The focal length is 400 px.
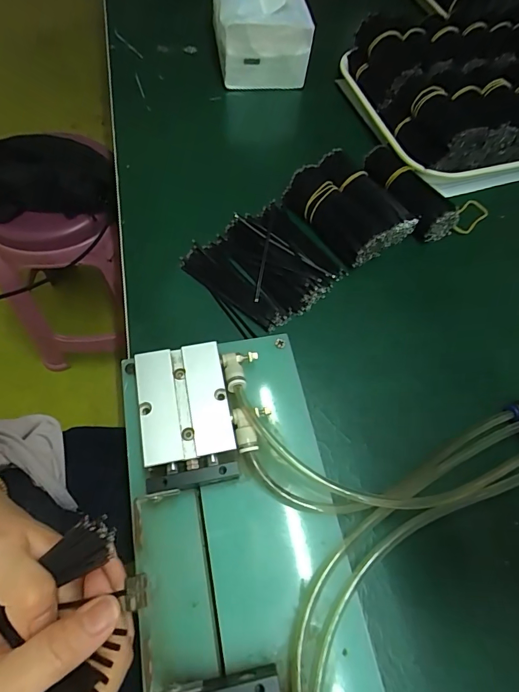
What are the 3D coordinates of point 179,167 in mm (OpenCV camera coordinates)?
(-133, -294, 662)

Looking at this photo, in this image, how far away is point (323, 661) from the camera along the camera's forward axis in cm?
21.2

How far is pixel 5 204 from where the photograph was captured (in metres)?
0.707

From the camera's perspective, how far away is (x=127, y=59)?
49.3cm

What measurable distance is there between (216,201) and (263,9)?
0.322 meters

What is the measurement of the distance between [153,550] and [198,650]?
0.055 m

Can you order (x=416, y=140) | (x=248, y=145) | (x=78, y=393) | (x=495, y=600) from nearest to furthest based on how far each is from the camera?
(x=495, y=600) < (x=416, y=140) < (x=248, y=145) < (x=78, y=393)

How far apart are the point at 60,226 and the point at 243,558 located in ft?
2.202

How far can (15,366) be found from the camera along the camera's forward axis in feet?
3.194

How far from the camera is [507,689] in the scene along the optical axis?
0.223 metres

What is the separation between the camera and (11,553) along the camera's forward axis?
0.201 meters

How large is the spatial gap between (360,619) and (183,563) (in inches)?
4.02

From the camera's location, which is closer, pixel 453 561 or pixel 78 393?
pixel 453 561

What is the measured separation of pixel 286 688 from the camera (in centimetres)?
20.4

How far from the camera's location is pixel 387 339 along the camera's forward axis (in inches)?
12.86

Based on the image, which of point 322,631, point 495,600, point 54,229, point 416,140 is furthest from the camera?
point 54,229

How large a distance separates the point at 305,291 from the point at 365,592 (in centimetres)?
20.9

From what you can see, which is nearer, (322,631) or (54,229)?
(322,631)

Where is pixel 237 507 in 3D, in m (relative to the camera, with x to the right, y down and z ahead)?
(-0.014, 0.099, 0.245)

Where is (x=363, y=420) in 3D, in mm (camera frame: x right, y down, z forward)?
(76, 54, 292)

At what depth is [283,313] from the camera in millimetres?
321

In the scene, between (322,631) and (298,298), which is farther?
(298,298)
